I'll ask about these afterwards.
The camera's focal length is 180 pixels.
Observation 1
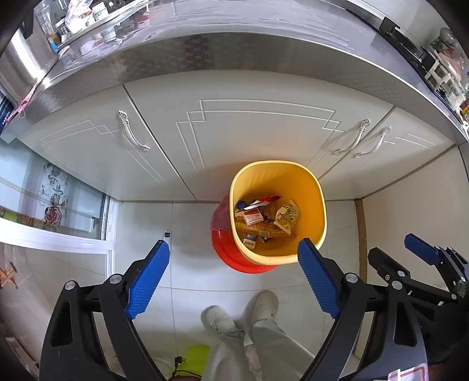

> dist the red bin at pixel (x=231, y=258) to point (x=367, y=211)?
about 721 mm
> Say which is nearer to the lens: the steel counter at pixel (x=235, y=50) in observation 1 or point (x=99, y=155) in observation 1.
the steel counter at pixel (x=235, y=50) in observation 1
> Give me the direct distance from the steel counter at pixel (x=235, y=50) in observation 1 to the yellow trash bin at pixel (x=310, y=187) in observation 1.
about 334 mm
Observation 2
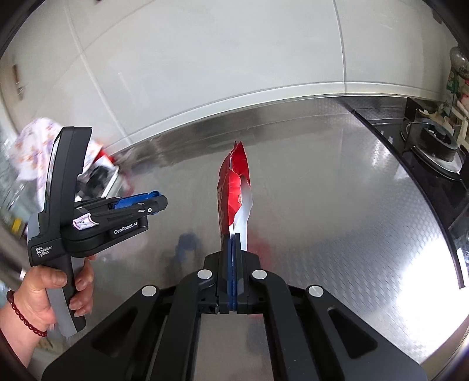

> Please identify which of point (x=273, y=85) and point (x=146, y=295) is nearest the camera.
point (x=146, y=295)
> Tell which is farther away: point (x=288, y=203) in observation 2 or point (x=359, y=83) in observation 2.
point (x=359, y=83) in observation 2
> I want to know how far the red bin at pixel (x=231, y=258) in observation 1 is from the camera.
about 531 mm
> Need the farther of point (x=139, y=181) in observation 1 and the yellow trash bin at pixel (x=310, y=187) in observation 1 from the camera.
point (x=139, y=181) in observation 1
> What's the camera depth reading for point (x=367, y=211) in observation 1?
about 721 mm
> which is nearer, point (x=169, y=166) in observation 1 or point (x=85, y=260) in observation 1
point (x=169, y=166) in observation 1
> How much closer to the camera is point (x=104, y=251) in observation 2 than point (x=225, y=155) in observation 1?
128 mm
